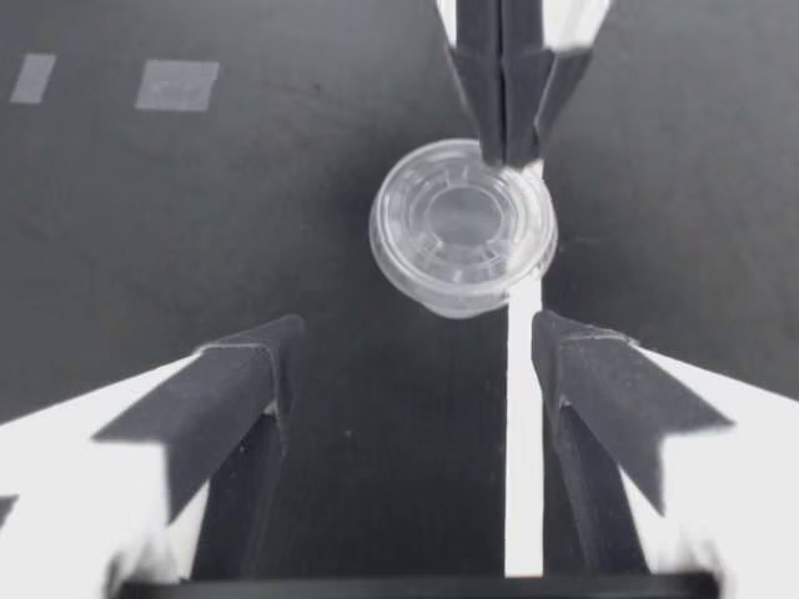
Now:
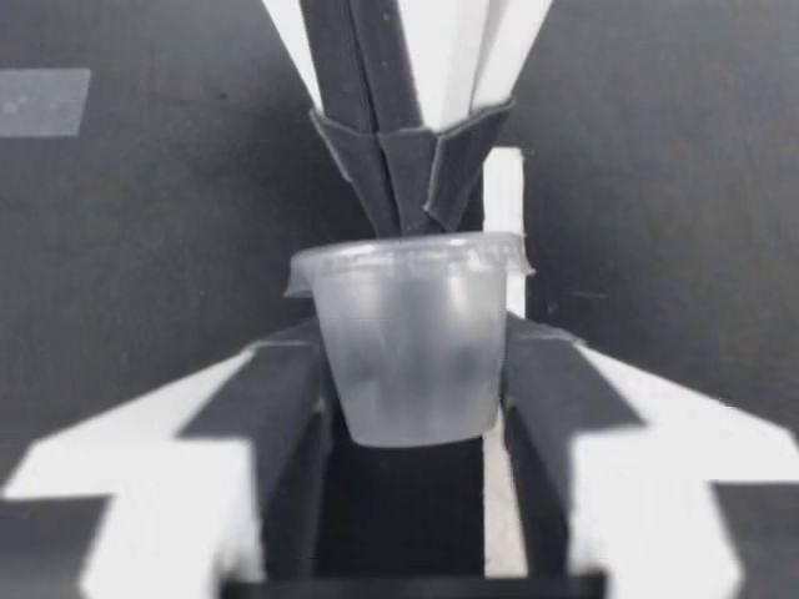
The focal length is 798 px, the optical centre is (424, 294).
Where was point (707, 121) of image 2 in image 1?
[689, 129]
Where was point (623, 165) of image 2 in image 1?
[623, 157]
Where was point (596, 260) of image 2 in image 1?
[598, 224]
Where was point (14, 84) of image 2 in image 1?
[159, 70]
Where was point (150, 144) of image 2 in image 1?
[262, 120]
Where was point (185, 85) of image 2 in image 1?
[290, 79]
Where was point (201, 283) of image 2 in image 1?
[297, 223]
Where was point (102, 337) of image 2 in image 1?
[222, 257]
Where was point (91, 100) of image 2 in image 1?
[218, 85]
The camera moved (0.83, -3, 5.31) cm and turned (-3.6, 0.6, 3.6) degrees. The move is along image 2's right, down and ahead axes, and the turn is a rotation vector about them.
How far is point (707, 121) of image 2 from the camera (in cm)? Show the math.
In image 1: (689, 129)
Lens distortion: small
Corrected for the turn = (689, 129) rotated by (3.6, -0.6, -3.6) degrees = (671, 60)
Shift in y = 60 - 121 = -61 px
Pixels from centre = 60 - 294 = -234 px
Depth = (focal length × move down - pixels from centre × move ahead) / shift = (798 × (-3) - (-234) × 5.31) / (-61) = (-2394 - (-1242.54)) / (-61) = -1151.46 / (-61) = 18.9 cm
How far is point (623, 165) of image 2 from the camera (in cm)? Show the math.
In image 1: (623, 157)
Lens distortion: small
Corrected for the turn = (623, 157) rotated by (3.6, -0.6, -3.6) degrees = (606, 93)
Shift in y = 93 - 165 = -72 px
Pixels from centre = 93 - 294 = -201 px
Depth = (focal length × move down - pixels from centre × move ahead) / shift = (798 × (-3) - (-201) × 5.31) / (-72) = (-2394 - (-1067.31)) / (-72) = -1326.69 / (-72) = 18.4 cm
